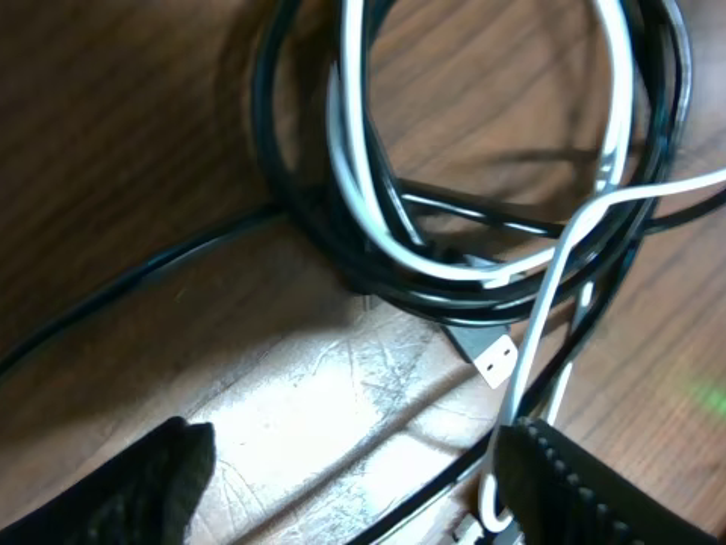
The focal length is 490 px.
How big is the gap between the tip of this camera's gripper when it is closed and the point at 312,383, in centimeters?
3.0

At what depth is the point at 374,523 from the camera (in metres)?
0.137

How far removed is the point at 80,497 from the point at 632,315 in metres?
0.160

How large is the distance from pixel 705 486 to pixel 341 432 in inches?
6.46

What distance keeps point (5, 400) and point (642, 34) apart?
0.181m

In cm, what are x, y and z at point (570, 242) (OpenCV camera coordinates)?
(5.1, -0.7, 12.1)

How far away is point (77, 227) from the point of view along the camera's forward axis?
0.316ft

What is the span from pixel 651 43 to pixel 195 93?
0.124m

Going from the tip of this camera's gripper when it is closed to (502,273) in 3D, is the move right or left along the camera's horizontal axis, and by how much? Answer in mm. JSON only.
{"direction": "right", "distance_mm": 35}

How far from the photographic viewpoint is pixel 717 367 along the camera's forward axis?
184 mm

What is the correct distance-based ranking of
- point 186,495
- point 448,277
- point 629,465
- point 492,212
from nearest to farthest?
1. point 186,495
2. point 448,277
3. point 492,212
4. point 629,465

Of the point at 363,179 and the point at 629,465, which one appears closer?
the point at 363,179

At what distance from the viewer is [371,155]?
100 mm

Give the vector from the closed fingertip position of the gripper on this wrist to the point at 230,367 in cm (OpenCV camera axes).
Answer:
(-2.9, -1.2, 1.8)

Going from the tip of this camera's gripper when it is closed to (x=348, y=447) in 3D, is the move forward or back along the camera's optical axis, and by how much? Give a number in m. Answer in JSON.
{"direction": "forward", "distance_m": 0.034}

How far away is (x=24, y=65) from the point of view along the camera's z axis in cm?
8.8

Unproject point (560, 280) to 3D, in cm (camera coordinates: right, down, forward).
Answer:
(5.2, 0.2, 13.0)

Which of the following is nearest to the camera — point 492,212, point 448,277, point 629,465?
point 448,277

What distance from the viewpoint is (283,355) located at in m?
0.118

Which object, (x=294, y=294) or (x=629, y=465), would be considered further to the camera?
(x=629, y=465)

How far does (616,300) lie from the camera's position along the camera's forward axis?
0.157m

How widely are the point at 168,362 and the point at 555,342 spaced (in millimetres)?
110

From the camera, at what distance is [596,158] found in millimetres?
143

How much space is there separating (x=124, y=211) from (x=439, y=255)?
0.073 meters

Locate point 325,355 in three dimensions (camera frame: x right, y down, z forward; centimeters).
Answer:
(-0.9, 2.0, 12.2)

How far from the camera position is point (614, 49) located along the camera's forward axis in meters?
0.126
